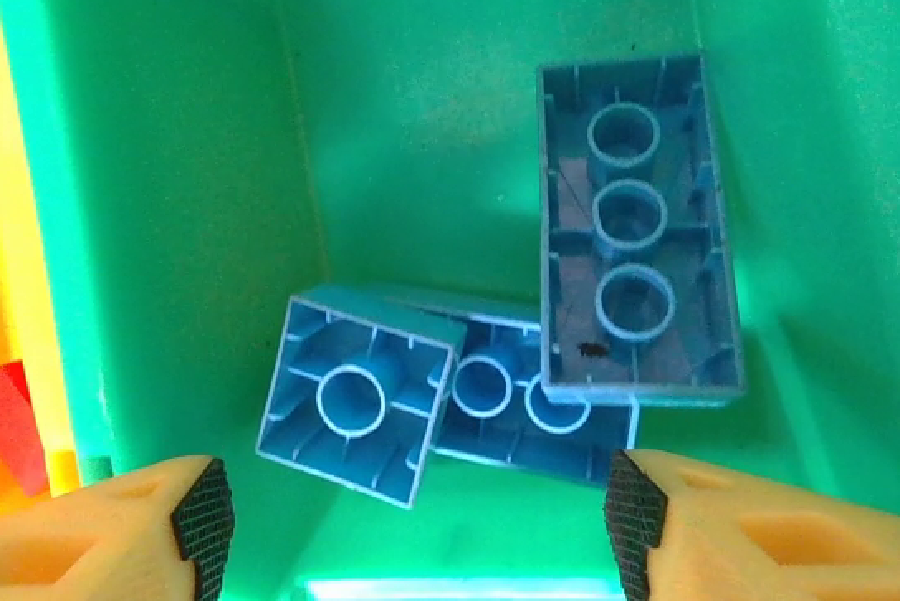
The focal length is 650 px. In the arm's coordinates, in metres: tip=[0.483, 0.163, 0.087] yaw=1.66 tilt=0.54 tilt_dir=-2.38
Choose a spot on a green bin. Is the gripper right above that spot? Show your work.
Green bin: pixel (424, 55)
Spot straight below the gripper: (483, 409)
Error right in the picture: about -0.021 m
Error up in the picture: about 0.078 m
Picture right, in the arm's axes = (cos(yaw), sin(yaw)) = (cos(1.66), sin(1.66)) = (-0.089, 0.996)
Picture up, in the arm's axes = (-sin(yaw), cos(yaw)) = (-0.996, -0.089)
Move = error right * picture right + error up * picture up = -0.021 * (-0.089, 0.996) + 0.078 * (-0.996, -0.089) = (-0.076, -0.028) m
Goal = tip + move = (0.483, 0.163) + (-0.076, -0.028) = (0.407, 0.135) m
Length of the move = sqrt((-0.076)^2 + (-0.028)^2) = 0.081 m
Lined up (within 0.02 m)? 0.081 >= 0.02, so no
